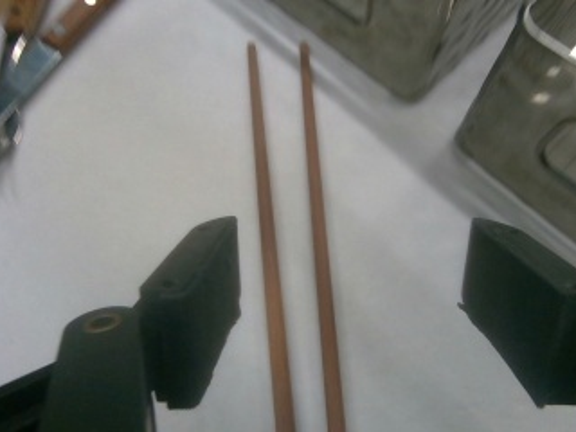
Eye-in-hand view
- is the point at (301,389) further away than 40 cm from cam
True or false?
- False
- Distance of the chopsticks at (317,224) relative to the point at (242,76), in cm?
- About 9.7 cm
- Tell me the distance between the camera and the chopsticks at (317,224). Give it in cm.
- About 18.5 cm
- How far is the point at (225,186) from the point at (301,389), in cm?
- About 10.0 cm
